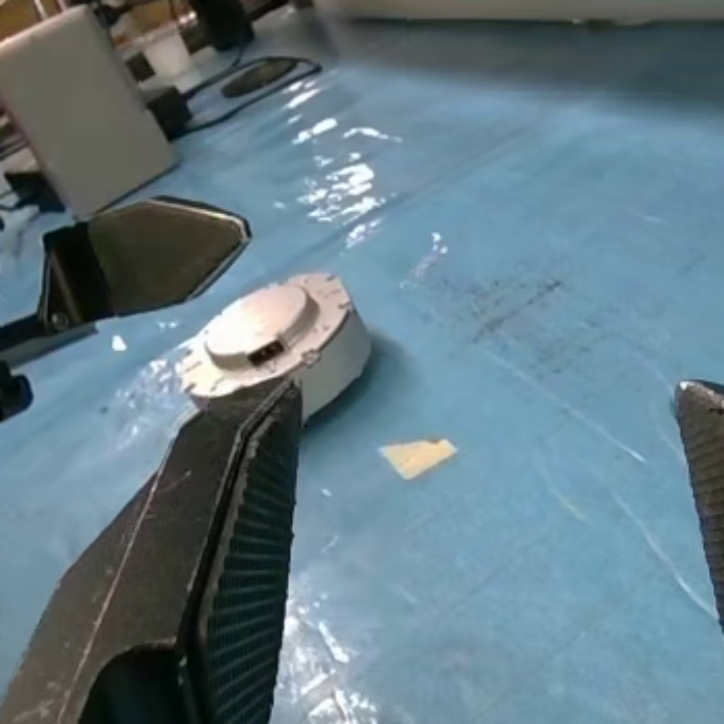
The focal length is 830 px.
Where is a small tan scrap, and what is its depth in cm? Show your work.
Position in the image: (420, 455)
Opposite edges: (390, 464), (456, 453)
Size in pixels = sqrt((456 - 390)^2 + (464 - 453)^2) = 67 px
True size: about 2.7 cm
Distance from the camera = focal length * true size / size in pixels = 830 * 2.7 / 67 = 33.4 cm
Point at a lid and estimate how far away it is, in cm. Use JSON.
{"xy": [276, 343], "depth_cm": 33.7}
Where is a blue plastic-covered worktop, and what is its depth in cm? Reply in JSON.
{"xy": [615, 247], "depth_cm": 38.3}
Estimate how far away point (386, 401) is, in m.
0.36
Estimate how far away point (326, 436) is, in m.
0.35
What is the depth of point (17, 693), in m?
0.06
